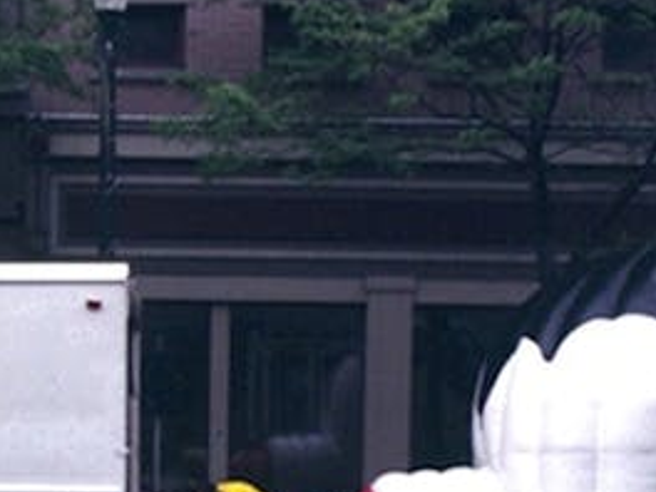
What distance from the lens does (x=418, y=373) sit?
74.1ft

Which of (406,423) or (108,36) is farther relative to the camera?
(406,423)

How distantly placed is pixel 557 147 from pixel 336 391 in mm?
4103

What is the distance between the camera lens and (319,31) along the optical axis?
1864 cm

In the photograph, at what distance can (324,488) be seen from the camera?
22.5 m

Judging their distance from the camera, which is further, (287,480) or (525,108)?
(287,480)

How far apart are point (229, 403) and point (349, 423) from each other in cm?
155

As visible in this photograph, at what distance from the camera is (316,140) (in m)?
19.2

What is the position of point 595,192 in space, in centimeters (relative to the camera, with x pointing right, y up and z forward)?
(331, 65, 2231)

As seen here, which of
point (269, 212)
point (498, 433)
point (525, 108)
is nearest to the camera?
point (498, 433)

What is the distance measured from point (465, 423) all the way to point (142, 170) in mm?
5341

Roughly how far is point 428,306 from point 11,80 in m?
6.36

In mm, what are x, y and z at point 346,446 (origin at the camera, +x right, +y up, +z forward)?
(242, -2561, 22486)

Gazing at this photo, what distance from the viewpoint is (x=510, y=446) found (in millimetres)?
12606

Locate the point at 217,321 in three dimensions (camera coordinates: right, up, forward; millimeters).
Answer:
(-1392, -954, 22119)

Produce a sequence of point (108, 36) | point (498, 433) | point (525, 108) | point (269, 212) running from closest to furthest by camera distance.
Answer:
point (498, 433) → point (108, 36) → point (525, 108) → point (269, 212)

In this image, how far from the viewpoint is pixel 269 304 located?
22223 millimetres

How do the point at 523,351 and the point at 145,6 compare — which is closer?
the point at 523,351

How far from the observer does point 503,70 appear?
61.1 ft

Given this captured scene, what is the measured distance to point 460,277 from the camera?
22.3 meters

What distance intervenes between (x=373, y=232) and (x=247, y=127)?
355cm

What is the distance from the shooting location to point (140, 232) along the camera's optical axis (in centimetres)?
2196

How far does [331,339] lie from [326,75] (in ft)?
14.5
